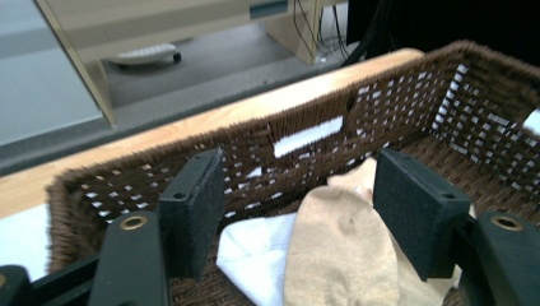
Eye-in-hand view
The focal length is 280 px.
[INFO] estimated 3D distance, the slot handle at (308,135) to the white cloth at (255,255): 11 centimeters.
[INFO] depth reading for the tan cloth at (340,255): 21 centimeters.
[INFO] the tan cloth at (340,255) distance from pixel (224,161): 11 centimeters.
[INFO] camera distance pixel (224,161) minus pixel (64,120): -104 centimeters.
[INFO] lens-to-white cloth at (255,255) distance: 23 centimeters.
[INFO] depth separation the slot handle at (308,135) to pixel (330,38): 156 centimeters.
